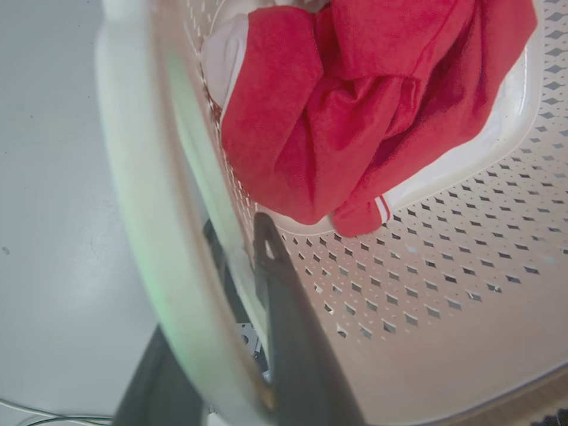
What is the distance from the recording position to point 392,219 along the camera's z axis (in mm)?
267

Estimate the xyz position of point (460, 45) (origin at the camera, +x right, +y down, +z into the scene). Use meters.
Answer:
(0.103, -0.098, 0.174)

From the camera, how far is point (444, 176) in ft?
0.893

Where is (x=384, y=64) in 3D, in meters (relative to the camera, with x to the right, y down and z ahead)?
(0.054, -0.080, 0.160)

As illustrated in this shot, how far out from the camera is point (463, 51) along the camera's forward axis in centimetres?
17.4

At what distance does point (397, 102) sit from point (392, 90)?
0.010 meters

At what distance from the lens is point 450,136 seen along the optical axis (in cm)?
20.0

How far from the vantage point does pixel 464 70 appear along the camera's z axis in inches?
7.00

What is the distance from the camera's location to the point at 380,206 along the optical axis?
256 mm

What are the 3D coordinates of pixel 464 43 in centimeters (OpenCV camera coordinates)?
(10.4, -9.8, 17.3)

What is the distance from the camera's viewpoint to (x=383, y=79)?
17.0 cm

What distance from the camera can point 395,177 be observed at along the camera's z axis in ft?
0.702

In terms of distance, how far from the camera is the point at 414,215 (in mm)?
266
